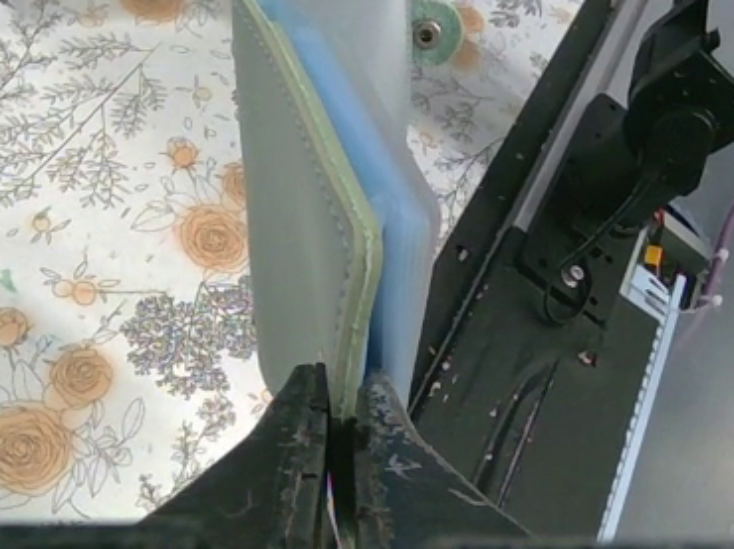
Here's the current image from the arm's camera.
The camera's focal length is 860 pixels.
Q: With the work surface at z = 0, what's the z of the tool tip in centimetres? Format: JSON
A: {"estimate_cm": 24.8}
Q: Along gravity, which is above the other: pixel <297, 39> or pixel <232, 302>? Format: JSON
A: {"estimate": "pixel <297, 39>"}
